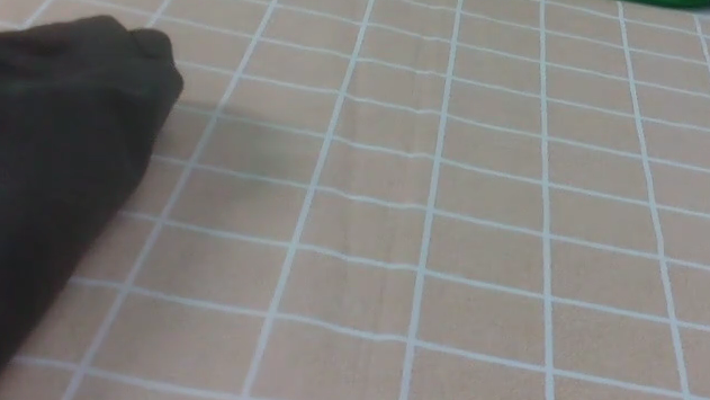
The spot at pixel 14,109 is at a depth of 13.5 in.
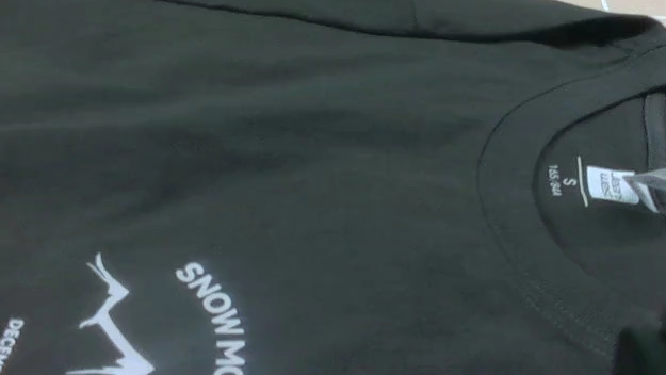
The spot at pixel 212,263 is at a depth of 13.3 in.
